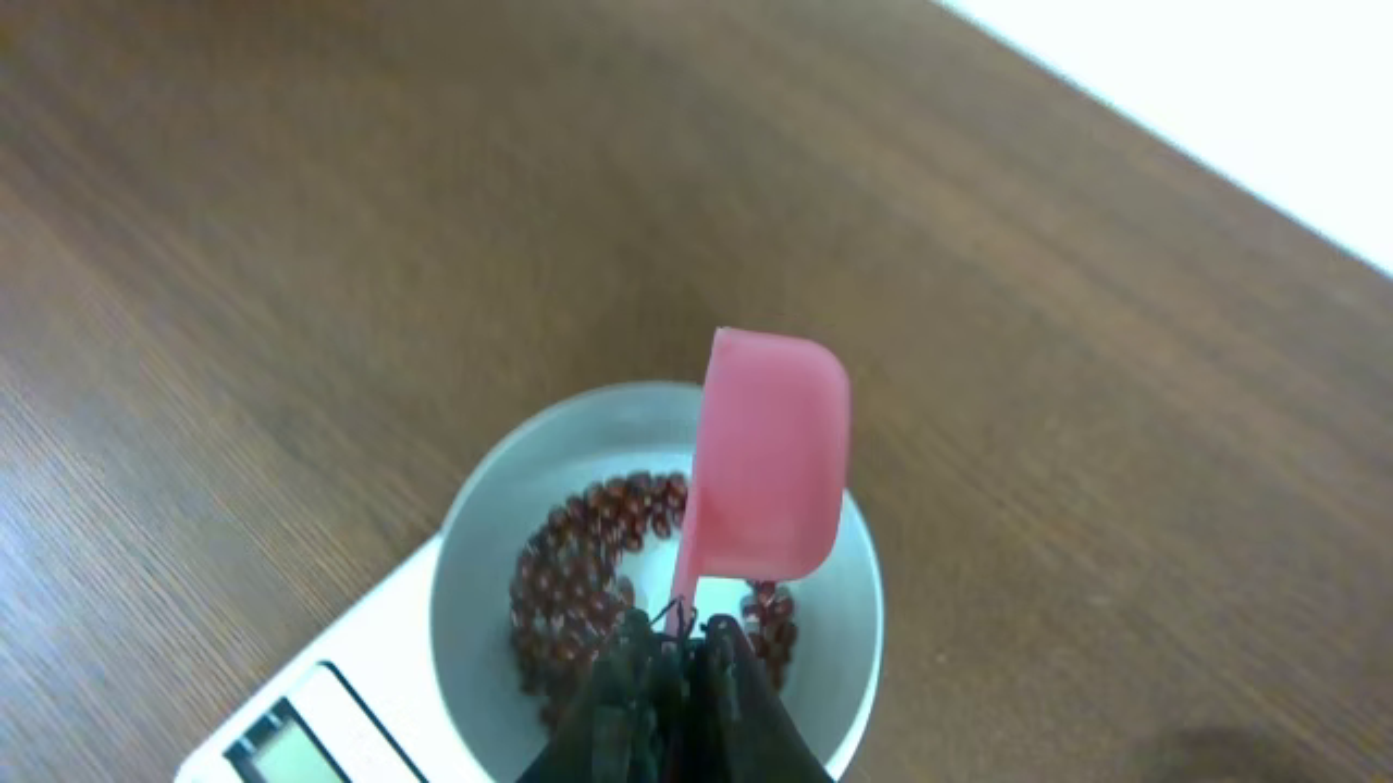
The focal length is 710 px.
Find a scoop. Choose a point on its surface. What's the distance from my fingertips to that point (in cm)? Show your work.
Where the fingertips would meet: at (689, 650), depth ≈ 9.5 cm
Scoop: at (762, 514), depth ≈ 10.9 cm
Forward = object depth - fingertip depth = 10.9 - 9.5 = 1.4 cm
Right of the fingertips ≈ 1.1 cm
Down from the fingertips ≈ -1.6 cm
Straight-line distance = √(forward² + right² + down²) = √(1.4² + 1.1² + (-1.6)²) = 2.4 cm
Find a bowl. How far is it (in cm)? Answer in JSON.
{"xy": [621, 431], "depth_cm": 22.4}
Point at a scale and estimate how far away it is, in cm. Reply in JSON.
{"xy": [344, 721], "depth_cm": 22.6}
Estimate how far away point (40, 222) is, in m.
0.316
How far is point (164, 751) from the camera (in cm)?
23.7
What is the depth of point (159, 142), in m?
0.338
